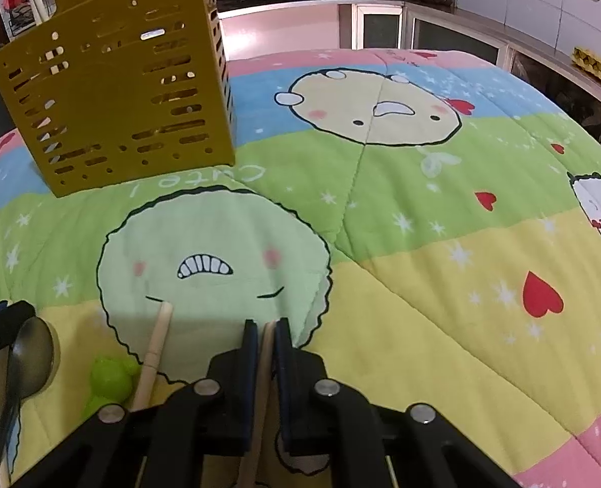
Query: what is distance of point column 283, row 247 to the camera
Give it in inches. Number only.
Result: 5.7
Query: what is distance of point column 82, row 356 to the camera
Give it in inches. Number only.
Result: 4.2
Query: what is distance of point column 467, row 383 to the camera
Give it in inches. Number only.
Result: 3.9
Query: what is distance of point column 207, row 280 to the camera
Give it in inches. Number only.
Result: 5.3
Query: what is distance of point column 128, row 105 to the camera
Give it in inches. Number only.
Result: 6.0
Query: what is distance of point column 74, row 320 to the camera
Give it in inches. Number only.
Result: 4.6
